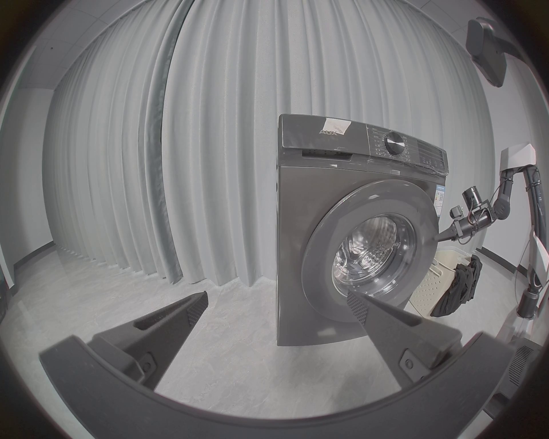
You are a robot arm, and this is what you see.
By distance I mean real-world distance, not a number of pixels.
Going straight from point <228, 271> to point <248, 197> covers 20.2 inches.
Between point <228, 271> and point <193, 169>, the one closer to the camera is point <193, 169>.
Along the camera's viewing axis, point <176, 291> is 32.9 inches out.
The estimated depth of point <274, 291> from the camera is 35.4 inches.
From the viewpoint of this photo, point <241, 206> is 30.9 inches away.
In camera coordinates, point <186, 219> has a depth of 32.3 inches.
